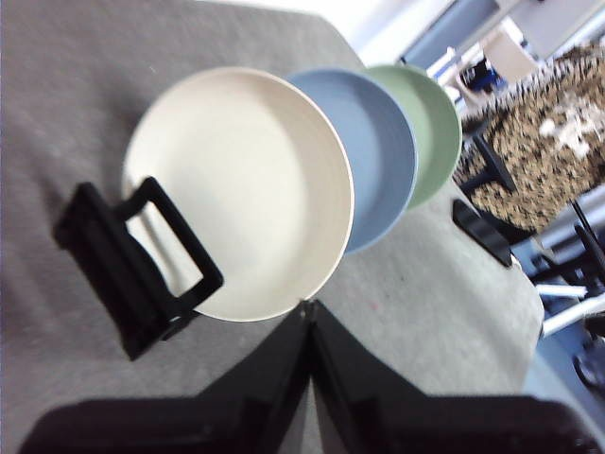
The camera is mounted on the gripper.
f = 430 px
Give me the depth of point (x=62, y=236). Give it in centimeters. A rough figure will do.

~35 centimeters.

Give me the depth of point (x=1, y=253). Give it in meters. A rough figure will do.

~0.33 meters.

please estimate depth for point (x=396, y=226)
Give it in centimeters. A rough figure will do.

~68 centimeters.

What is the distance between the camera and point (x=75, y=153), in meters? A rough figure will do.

~0.41 meters.

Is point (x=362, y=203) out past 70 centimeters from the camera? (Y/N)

N.

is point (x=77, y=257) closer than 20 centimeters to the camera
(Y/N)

N.

